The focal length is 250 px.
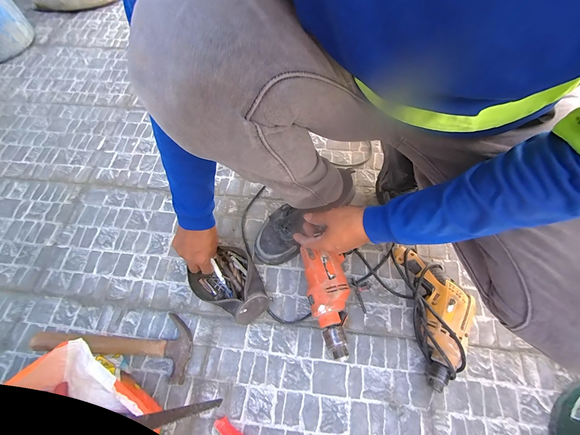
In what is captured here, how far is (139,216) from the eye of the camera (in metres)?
0.663

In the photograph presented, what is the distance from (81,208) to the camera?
670 millimetres

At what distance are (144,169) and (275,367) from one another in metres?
0.637

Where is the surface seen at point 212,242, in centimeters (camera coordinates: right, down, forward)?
(-15.0, 4.9, 47.5)

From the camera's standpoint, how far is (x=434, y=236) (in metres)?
0.310

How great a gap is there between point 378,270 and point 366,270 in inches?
1.23

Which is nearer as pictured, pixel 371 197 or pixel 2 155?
pixel 371 197

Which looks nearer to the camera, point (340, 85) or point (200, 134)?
point (200, 134)

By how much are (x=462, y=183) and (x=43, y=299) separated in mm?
854

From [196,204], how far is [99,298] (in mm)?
377

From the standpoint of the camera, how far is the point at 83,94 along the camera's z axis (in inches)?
34.04

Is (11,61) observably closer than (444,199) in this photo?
No

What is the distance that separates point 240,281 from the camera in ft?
1.745

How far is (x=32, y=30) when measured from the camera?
100.2 cm

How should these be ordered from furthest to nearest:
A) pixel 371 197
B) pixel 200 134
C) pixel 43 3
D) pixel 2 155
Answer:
pixel 43 3, pixel 2 155, pixel 371 197, pixel 200 134

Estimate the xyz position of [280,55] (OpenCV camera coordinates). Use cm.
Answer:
(-0.8, -13.4, 20.3)

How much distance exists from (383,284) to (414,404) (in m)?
0.228

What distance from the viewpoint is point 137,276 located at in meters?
0.592

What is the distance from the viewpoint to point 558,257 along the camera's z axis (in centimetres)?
26.9

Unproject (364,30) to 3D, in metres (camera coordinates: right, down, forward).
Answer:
(0.051, -0.128, 0.168)

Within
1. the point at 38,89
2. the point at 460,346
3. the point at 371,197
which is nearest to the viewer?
the point at 460,346

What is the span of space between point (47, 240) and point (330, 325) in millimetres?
738

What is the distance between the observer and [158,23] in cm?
16.4
